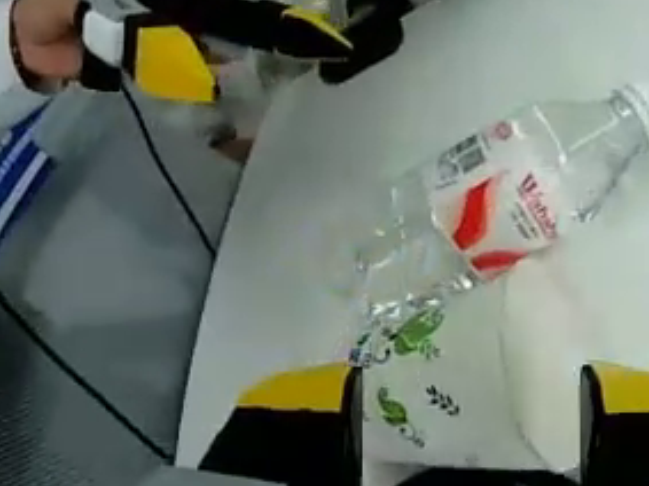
| pixel column 489, row 345 distance to camera | 5.1 inches. |
| sensor-to-pixel column 193, row 271 distance | 16.2 inches. |
| camera-to-pixel column 315, row 406 distance | 3.8 inches. |
| pixel column 207, row 400 distance from viewpoint | 12.0 inches. |
| pixel column 556, row 83 distance to camera | 10.5 inches. |
